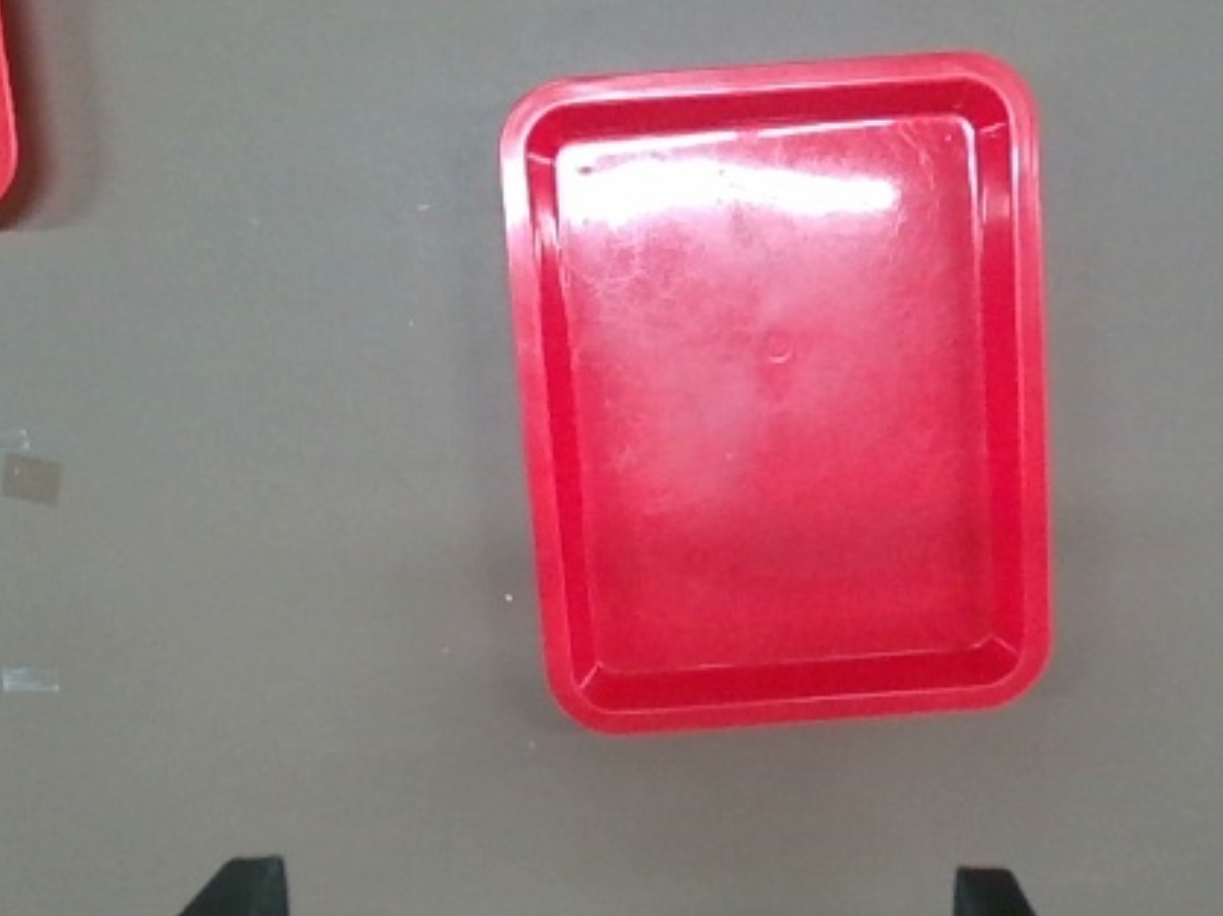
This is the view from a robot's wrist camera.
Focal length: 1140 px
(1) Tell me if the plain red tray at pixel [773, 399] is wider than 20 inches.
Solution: no
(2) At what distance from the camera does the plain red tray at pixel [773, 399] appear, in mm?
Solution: 598 millimetres, roughly.
